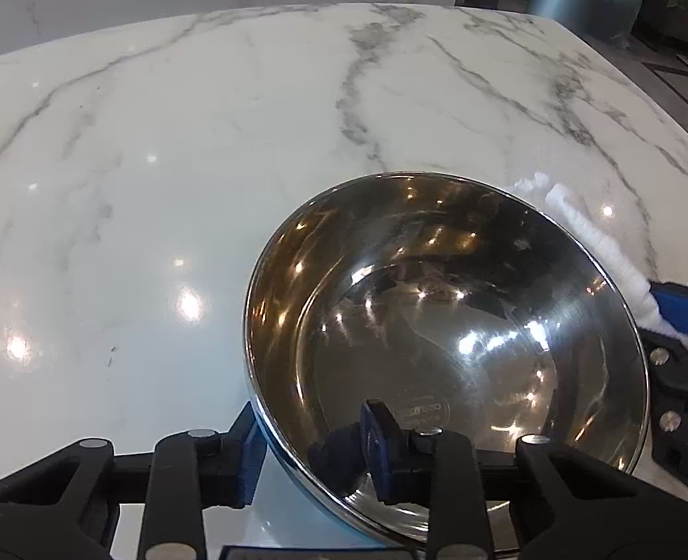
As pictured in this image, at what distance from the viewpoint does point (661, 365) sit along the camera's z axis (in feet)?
0.458

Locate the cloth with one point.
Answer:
(593,245)

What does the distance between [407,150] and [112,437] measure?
0.234m

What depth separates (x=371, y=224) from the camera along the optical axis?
0.176m

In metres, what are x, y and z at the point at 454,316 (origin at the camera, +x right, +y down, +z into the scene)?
(0.042, 0.014, 0.187)

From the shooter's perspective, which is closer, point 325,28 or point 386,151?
point 386,151

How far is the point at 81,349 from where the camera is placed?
0.610 ft

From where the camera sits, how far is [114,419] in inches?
6.75

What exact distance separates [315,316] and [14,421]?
0.425 ft

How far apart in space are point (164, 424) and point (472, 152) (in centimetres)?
25.2

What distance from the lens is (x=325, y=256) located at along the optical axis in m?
0.168

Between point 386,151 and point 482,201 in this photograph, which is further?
point 386,151

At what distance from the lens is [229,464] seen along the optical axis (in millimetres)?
91

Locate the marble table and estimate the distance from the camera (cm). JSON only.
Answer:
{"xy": [76, 172], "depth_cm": 24.8}

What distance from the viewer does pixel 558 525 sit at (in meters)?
0.063

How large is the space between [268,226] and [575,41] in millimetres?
517

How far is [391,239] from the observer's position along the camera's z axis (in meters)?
0.181

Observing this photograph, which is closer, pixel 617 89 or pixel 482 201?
pixel 482 201

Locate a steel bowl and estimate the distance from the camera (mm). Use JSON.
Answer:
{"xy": [447, 331], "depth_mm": 185}

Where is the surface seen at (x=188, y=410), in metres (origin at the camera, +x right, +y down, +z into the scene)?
(-0.060, 0.050, 0.181)
